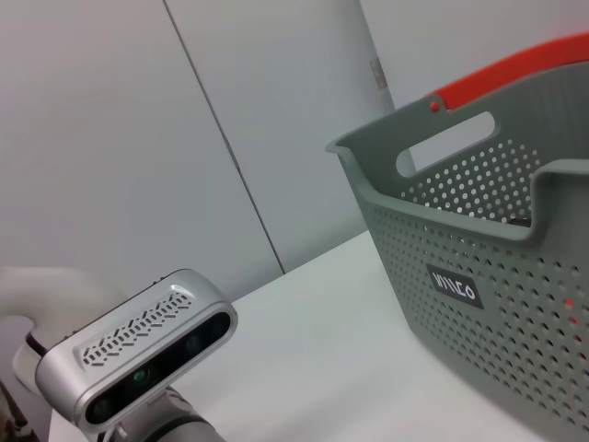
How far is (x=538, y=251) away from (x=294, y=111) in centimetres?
62.2

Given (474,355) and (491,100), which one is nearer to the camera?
(474,355)

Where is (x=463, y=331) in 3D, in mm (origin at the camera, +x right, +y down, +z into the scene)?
(113, 75, 388)

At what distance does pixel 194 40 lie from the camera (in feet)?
2.57

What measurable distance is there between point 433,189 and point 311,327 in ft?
0.69

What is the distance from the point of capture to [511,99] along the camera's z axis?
1.822 feet

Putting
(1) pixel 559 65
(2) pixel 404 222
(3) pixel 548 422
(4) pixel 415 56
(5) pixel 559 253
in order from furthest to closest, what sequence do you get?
(4) pixel 415 56
(1) pixel 559 65
(2) pixel 404 222
(3) pixel 548 422
(5) pixel 559 253

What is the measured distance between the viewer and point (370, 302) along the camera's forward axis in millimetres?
638

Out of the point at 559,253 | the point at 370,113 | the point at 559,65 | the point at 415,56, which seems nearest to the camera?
the point at 559,253

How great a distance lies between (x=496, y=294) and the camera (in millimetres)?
319

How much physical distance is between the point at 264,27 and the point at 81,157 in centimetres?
31.6

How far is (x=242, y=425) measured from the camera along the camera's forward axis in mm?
515

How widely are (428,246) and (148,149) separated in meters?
0.53

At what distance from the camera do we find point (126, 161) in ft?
2.56

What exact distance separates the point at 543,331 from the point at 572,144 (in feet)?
1.08

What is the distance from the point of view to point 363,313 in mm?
619

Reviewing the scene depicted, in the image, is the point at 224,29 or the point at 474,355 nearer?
the point at 474,355

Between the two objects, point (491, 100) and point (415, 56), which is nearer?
point (491, 100)

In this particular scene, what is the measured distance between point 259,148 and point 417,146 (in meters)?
0.25

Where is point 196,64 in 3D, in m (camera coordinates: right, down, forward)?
(-0.146, -0.223, 0.790)

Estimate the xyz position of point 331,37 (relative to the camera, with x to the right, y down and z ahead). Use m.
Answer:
(0.047, -0.279, 0.843)

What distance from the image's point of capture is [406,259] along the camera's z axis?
0.43 m

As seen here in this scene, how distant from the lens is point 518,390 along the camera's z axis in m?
0.35
